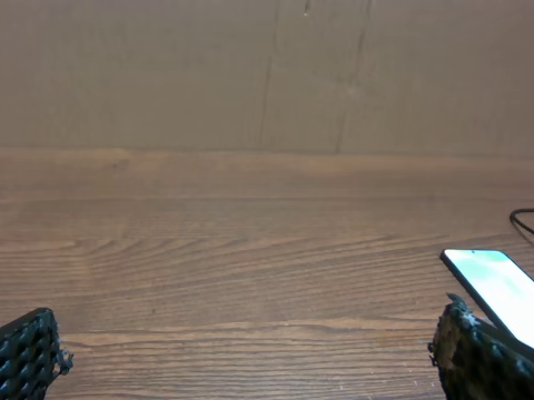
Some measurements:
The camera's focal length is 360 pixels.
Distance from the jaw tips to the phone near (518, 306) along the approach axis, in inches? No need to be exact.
8
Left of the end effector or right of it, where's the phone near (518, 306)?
right
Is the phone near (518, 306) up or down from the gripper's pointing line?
down
